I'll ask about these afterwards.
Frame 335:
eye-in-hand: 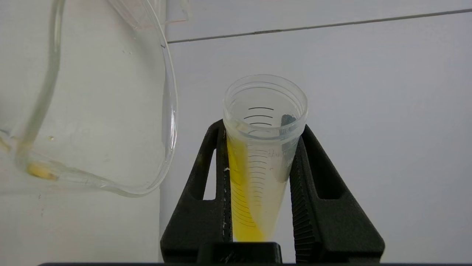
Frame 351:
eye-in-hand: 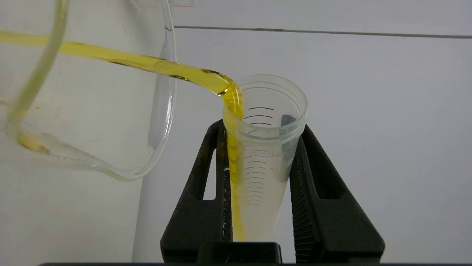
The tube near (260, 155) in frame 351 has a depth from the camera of fourteen centimetres.
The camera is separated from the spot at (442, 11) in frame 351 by thirty-seven centimetres.
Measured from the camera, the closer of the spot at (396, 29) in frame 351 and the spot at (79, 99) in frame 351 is the spot at (79, 99) in frame 351.
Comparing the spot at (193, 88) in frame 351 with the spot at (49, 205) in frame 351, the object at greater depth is the spot at (193, 88) in frame 351.
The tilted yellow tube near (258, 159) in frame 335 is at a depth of ten centimetres.
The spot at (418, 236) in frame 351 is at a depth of thirty-two centimetres.
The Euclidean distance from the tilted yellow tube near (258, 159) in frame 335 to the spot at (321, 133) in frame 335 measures twenty-seven centimetres.
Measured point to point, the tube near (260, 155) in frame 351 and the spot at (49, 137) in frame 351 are fifteen centimetres apart.
